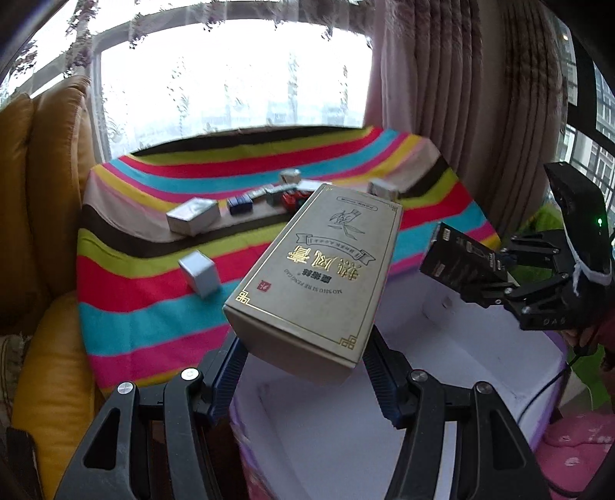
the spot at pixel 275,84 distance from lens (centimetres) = 55.6
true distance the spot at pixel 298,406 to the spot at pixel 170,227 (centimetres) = 34.1
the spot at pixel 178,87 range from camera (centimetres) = 45.6
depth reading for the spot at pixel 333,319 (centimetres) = 8.0
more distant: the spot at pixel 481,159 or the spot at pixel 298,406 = spot at pixel 481,159
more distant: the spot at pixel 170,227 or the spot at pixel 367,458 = spot at pixel 170,227
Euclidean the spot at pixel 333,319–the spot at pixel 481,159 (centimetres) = 93.9
